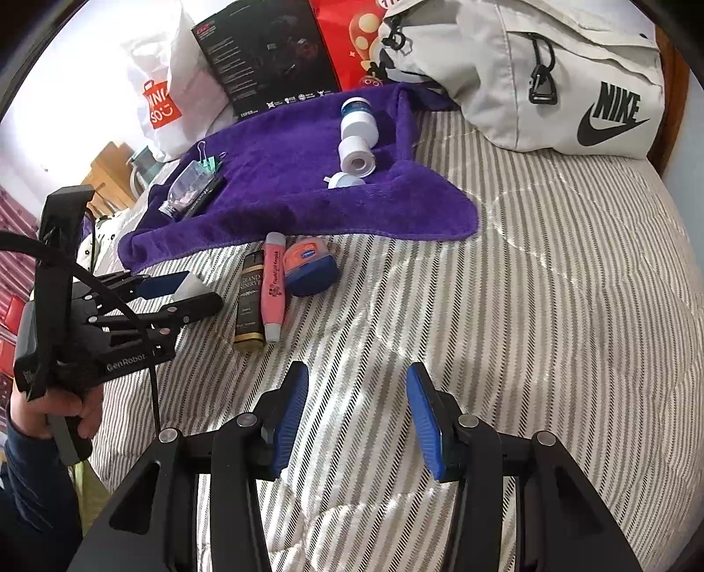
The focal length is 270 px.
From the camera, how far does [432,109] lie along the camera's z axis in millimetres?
259

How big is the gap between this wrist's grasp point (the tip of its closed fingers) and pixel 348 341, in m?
0.034

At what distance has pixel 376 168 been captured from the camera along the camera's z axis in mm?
220

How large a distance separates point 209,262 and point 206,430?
152 mm

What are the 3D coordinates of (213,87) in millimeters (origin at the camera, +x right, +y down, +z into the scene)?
(-255, -376, 317)

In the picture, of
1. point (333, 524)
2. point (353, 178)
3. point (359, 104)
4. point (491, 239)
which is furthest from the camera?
point (359, 104)

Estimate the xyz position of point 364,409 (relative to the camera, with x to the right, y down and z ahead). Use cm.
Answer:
(0.4, 6.0, 14.0)

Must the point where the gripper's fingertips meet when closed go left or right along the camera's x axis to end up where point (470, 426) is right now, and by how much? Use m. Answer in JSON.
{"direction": "right", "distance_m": 0.035}

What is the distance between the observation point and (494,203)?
0.596 feet

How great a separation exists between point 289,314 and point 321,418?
73 mm

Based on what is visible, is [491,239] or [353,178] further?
[353,178]

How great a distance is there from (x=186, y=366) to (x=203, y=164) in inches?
11.18

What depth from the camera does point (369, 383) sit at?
14.6cm

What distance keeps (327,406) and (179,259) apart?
0.230m

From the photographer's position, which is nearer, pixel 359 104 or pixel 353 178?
pixel 353 178

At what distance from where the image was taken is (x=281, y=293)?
0.178 m

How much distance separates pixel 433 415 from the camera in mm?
82

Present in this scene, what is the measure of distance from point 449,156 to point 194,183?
29.7 centimetres

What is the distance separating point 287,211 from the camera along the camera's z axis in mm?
186

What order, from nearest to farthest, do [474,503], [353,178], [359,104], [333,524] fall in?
[474,503] → [333,524] → [353,178] → [359,104]

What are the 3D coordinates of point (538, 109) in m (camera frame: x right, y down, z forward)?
(0.152, -0.160, 0.147)

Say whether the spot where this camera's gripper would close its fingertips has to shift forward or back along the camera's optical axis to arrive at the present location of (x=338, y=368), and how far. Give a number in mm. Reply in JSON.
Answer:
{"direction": "forward", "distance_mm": 25}

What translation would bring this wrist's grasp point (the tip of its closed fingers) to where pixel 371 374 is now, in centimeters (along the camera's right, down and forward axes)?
(0.7, 0.6, 1.9)

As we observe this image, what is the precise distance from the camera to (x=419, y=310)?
0.159 meters

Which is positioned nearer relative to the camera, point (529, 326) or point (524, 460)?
point (524, 460)

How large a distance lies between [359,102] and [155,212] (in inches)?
11.38

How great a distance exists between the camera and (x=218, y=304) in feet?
0.634
